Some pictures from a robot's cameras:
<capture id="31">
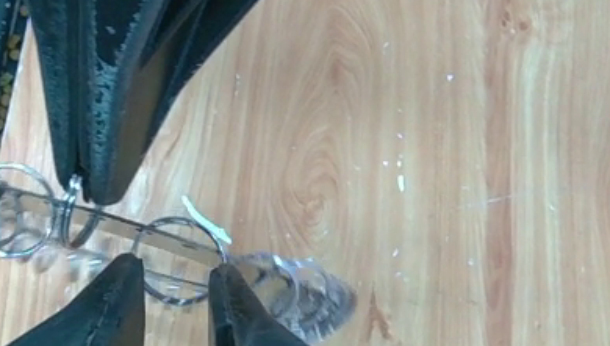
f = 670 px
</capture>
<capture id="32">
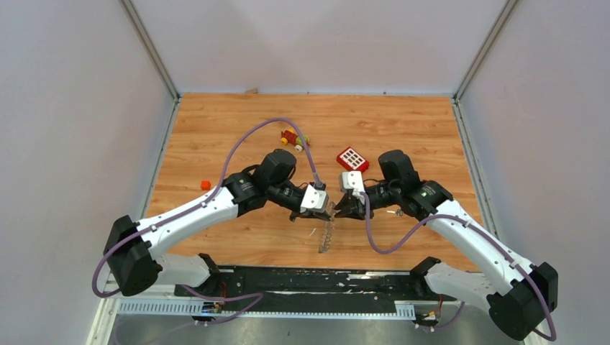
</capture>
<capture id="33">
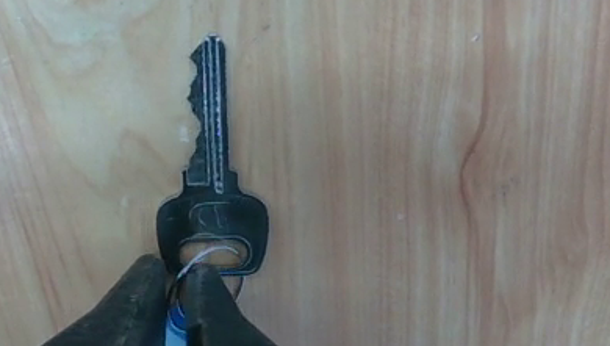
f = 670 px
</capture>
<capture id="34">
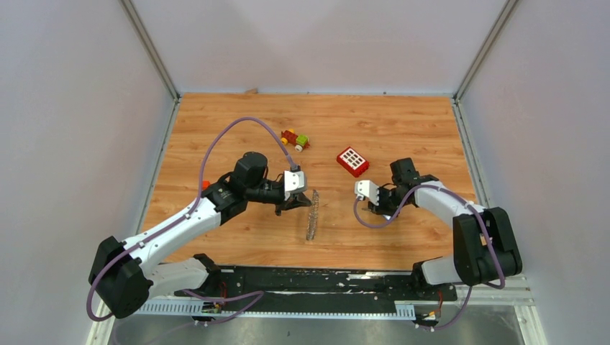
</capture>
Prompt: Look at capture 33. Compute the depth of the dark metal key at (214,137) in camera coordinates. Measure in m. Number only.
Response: 0.141

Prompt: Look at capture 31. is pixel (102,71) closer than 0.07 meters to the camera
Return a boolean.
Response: false

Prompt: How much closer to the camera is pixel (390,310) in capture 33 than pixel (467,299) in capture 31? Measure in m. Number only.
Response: 0.194

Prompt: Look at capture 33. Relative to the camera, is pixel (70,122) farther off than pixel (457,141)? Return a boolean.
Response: false

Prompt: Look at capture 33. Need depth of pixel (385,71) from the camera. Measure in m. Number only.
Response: 0.145

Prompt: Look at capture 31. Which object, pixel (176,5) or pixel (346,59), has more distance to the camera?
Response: pixel (346,59)

